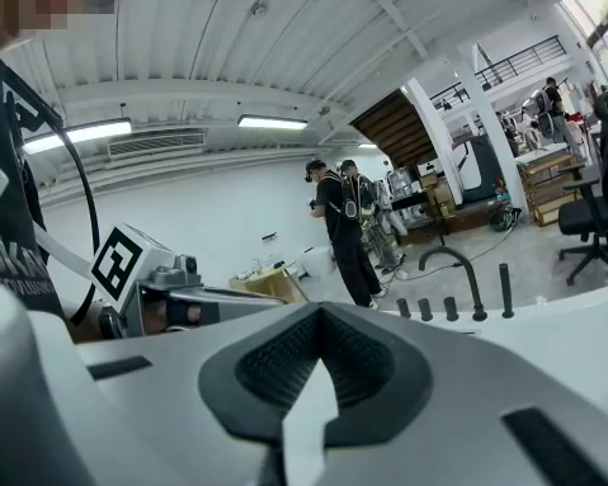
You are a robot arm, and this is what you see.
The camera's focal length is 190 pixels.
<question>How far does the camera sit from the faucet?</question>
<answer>0.47 meters</answer>
